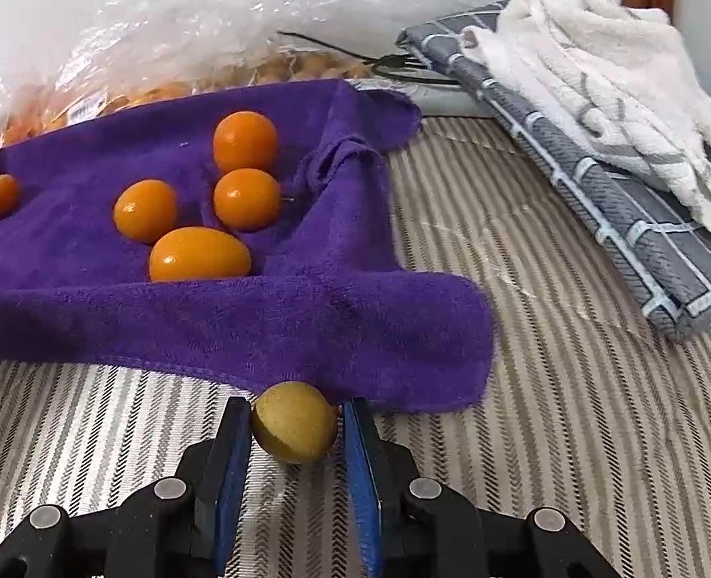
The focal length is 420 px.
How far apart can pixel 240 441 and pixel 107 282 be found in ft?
0.440

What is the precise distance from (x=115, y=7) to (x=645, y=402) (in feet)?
1.764

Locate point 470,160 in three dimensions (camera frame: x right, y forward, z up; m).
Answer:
(0.076, 0.254, 0.082)

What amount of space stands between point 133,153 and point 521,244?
0.918ft

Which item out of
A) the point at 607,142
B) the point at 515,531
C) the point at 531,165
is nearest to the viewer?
the point at 515,531

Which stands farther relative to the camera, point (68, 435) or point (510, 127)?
point (510, 127)

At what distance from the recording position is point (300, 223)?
0.640 ft

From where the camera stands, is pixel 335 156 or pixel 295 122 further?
pixel 295 122

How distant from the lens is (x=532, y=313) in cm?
16.4

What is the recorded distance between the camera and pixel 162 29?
320 mm

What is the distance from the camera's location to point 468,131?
0.285 m

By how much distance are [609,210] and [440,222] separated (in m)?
0.088

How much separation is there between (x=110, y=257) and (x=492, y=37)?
270 mm

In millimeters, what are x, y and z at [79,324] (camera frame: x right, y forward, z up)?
(-108, 138, -13)

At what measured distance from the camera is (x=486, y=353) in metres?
0.138

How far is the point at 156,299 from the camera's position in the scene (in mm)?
130

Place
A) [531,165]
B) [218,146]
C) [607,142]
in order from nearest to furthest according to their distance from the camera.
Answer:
[607,142]
[218,146]
[531,165]

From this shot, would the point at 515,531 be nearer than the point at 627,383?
Yes

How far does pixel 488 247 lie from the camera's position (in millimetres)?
195

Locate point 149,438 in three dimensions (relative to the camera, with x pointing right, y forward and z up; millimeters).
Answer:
(-73, 130, -54)

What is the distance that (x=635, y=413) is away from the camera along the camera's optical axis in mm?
129

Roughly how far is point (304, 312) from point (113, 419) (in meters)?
0.088

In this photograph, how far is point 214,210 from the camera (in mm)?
194
